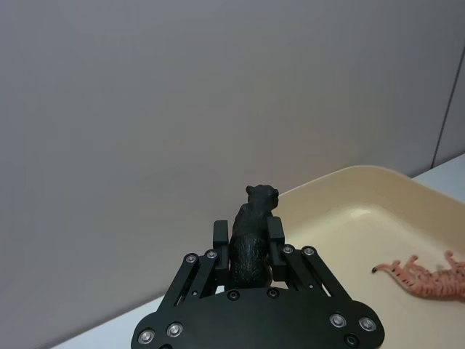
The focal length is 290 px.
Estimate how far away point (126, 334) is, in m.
0.324
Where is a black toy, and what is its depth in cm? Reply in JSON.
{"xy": [253, 235], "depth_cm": 16.3}
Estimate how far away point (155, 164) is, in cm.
28.8
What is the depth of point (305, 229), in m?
0.424
